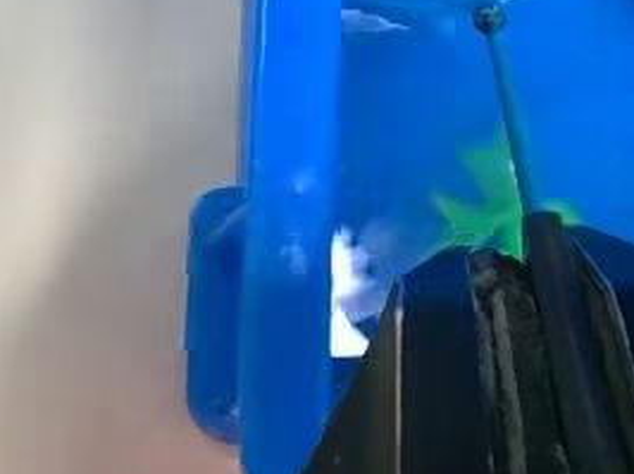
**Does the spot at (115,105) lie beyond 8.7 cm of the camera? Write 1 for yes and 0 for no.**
1

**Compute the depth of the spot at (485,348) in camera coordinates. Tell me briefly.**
Somewhere near 7 cm.

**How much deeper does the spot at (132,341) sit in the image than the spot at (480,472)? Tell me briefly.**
Around 12 cm deeper.

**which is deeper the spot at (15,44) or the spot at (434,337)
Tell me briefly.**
The spot at (15,44) is further away.

